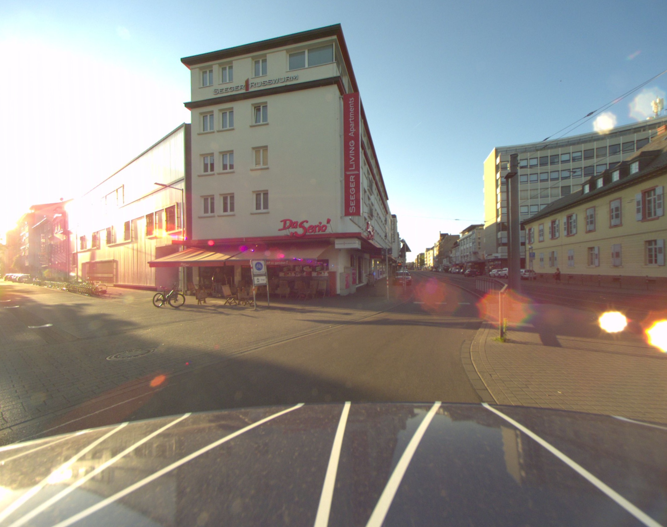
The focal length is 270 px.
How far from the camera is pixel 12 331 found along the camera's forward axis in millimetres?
9233

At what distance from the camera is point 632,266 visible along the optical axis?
2177 cm

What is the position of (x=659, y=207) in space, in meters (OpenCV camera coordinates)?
(25.14, -4.31, 19.21)

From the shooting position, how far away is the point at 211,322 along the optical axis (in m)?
9.52

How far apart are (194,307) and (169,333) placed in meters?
5.82

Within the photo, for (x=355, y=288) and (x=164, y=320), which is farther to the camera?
(x=355, y=288)

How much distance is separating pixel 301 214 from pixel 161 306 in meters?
8.67

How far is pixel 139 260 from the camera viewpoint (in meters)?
24.6

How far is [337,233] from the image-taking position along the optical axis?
15.9 meters

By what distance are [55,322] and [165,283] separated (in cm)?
1266

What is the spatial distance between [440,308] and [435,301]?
2.23 metres

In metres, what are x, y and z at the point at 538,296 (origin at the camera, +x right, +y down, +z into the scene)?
(11.30, 1.82, 13.99)

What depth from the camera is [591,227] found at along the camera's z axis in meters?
26.7

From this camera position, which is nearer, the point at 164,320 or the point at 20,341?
the point at 20,341

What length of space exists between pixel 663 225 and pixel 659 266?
313cm

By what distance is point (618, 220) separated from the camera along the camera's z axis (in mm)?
23241

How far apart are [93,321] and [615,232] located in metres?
38.2

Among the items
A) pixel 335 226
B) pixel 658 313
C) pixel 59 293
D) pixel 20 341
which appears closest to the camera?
pixel 20 341

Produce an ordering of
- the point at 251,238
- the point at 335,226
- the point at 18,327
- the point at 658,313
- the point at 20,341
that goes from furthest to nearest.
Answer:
the point at 251,238, the point at 335,226, the point at 18,327, the point at 658,313, the point at 20,341

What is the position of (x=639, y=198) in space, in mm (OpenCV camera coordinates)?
(25628, -5412, 20963)

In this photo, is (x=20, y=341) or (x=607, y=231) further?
(x=607, y=231)

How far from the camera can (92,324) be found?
10094 mm

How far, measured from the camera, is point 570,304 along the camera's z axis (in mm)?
10853
